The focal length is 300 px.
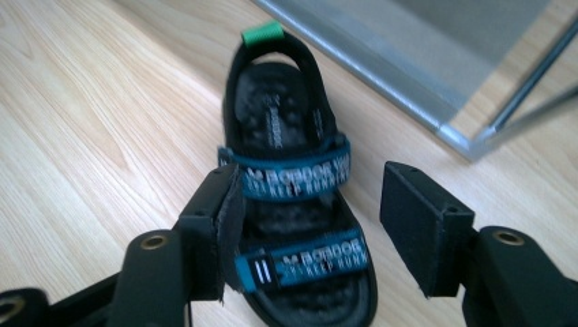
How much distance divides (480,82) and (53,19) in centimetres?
37.5

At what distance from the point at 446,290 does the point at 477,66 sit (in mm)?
229

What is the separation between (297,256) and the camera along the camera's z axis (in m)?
0.145

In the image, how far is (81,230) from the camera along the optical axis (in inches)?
8.40

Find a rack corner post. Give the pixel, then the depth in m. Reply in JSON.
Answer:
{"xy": [518, 102], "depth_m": 0.227}

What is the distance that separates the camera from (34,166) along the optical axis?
0.229 meters

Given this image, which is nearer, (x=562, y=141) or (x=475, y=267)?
(x=475, y=267)

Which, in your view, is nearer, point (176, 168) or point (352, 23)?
point (176, 168)

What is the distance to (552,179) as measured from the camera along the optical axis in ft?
0.692

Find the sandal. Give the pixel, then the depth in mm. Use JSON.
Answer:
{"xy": [286, 108], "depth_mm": 196}

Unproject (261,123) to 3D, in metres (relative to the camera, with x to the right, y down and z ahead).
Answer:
(-0.018, -0.026, 0.191)

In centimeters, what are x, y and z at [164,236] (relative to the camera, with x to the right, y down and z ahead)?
(-2.9, 1.7, 6.9)

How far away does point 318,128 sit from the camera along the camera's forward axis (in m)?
0.161

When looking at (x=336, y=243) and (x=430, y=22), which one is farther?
(x=430, y=22)

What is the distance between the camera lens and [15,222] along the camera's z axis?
0.217 metres

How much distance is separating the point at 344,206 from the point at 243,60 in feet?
0.323

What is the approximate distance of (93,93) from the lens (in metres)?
0.246

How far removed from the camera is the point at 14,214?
0.717 ft

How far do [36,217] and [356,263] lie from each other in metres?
0.232
